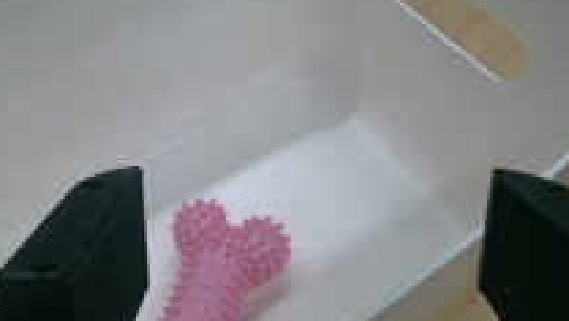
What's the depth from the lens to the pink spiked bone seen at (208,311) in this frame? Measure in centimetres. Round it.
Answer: 25cm
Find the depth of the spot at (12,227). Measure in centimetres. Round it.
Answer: 29cm
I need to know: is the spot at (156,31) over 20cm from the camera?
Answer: yes
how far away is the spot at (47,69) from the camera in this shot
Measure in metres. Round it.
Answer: 0.25m
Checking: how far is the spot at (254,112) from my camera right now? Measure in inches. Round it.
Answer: 14in
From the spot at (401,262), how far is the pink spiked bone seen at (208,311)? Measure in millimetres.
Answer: 108mm
